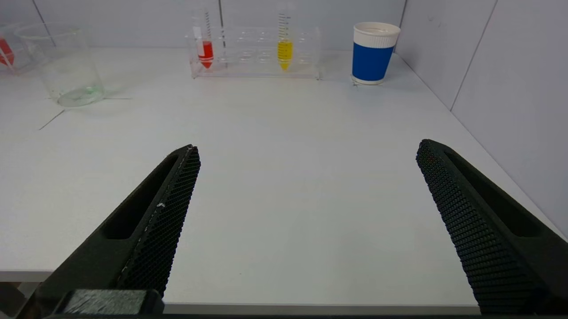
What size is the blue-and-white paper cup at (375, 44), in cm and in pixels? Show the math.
Physical size ≈ 11.0 cm
Edge pixels: (374, 84), (377, 22)
Size in the image = sqrt((377 - 374)^2 + (84 - 22)^2) = 62 px
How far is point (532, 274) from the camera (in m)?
0.066
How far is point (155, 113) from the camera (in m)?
0.433
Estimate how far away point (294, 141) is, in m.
0.381
